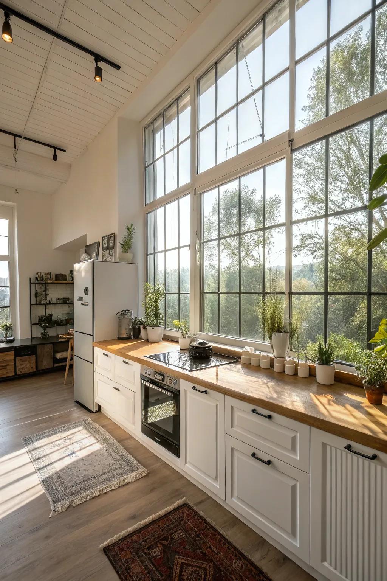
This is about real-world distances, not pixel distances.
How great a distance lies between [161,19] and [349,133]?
1991mm

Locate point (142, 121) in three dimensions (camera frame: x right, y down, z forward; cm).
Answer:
(-69, -230, 394)

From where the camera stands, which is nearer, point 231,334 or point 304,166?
point 304,166

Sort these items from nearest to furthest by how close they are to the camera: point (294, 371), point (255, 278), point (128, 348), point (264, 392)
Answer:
point (264, 392) → point (294, 371) → point (255, 278) → point (128, 348)

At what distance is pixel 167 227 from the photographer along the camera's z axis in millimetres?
3525

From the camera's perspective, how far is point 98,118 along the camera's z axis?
3910 mm

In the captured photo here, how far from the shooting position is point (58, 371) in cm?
526

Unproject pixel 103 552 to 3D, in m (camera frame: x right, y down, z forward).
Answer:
(-0.48, 1.41, 1.56)

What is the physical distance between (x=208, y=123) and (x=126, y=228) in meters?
1.58

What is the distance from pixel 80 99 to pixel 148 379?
3426mm

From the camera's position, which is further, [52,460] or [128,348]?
[128,348]

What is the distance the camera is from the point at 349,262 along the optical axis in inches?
70.5

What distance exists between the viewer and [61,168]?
5121 millimetres

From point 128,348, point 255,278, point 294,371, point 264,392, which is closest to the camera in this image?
point 264,392

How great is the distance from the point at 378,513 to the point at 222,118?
9.86ft

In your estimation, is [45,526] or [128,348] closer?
[45,526]

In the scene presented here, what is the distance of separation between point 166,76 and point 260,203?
6.38ft

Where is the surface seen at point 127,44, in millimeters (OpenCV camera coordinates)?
(-625, -2343, 2764)

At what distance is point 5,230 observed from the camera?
5.55 meters

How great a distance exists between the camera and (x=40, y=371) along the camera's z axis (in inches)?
197

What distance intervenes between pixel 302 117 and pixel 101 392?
3.18 metres

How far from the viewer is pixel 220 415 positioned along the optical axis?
1.74m

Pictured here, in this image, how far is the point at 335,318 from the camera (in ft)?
6.09
